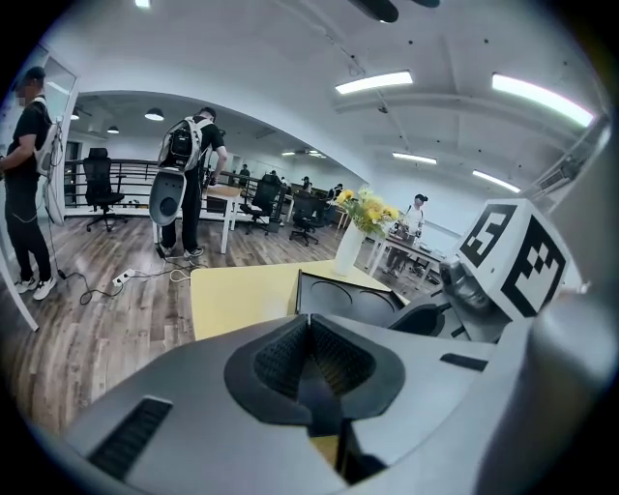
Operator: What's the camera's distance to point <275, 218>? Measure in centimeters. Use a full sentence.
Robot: The camera sees point <275, 218> at a depth of 303.0 cm.
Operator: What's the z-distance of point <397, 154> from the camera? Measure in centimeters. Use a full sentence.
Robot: Point <397, 154> has a depth from the camera of 325.0 cm.
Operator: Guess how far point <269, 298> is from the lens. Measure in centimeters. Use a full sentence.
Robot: From the lens, point <269, 298> is about 30.4 cm away.
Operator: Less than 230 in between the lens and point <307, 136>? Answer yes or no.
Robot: Yes
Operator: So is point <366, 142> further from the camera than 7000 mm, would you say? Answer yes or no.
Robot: No
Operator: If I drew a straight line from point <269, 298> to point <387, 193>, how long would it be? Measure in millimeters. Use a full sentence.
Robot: The 3D distance between point <269, 298> and point <387, 193> comes to 5762 mm.
